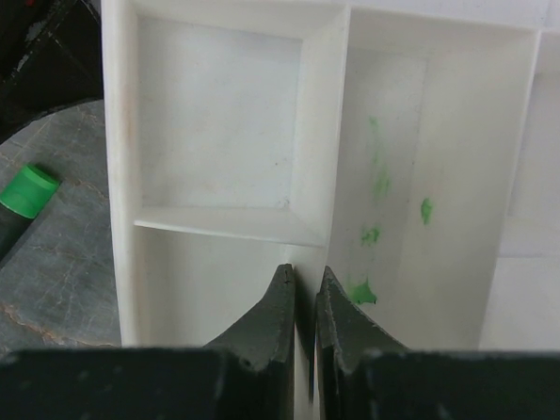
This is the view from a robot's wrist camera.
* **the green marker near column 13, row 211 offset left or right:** 0.216 metres left
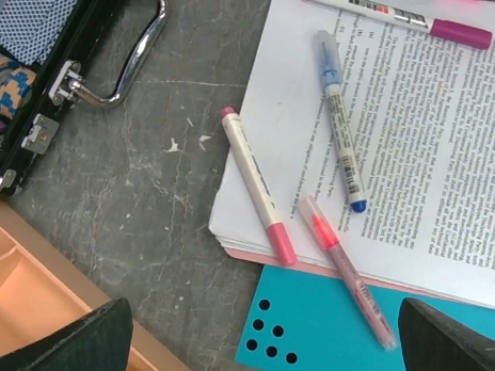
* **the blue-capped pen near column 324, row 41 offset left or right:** 0.043 metres right
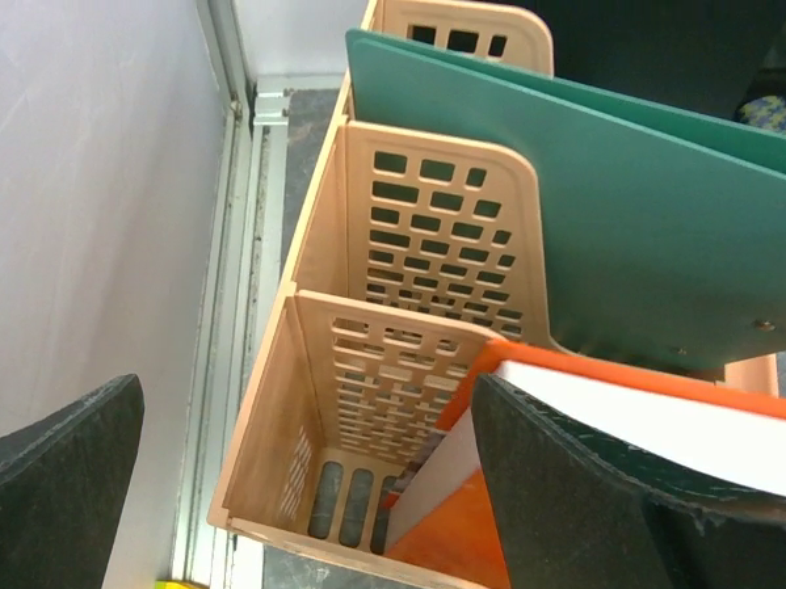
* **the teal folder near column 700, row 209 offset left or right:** 0.146 metres right
